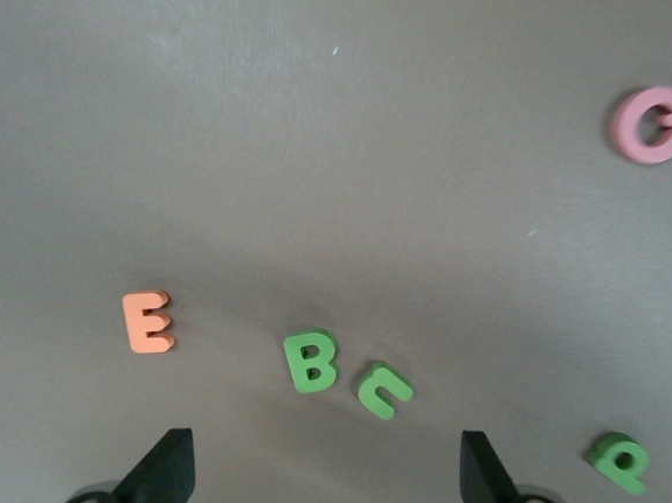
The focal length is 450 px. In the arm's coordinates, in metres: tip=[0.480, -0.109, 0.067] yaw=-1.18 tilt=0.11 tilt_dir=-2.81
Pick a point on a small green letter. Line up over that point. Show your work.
Small green letter: pixel (369, 389)
Spot straight below the gripper: (336, 378)
Offset right in the image: about 0.017 m
Offset up in the image: about -0.007 m
Image right, in the arm's axes = (cos(yaw), sin(yaw)) = (cos(-1.18), sin(-1.18)) = (0.381, -0.925)
Image up, in the arm's axes = (-sin(yaw), cos(yaw)) = (0.925, 0.381)
Move = offset right * image right + offset up * image up = 0.017 * (0.381, -0.925) + (-0.007) * (0.925, 0.381) = (0.000, -0.018) m
New position = tip + move = (0.480, -0.109) + (0.000, -0.018) = (0.480, -0.127) m
Length of the move = sqrt(0.000^2 + (-0.018)^2) = 0.018 m
Lined up before the move (within 0.02 m)? 0.018 < 0.02, so yes
